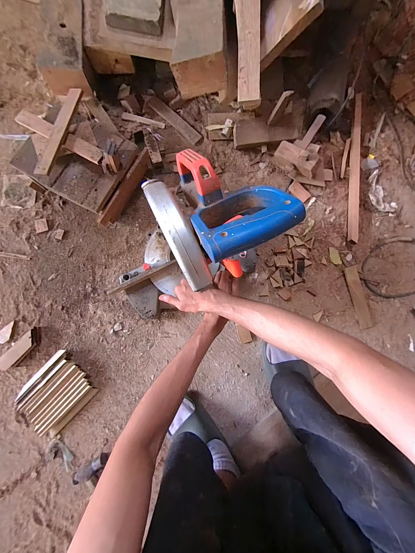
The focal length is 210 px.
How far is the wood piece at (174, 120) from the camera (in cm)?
66.1
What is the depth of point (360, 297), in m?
0.615
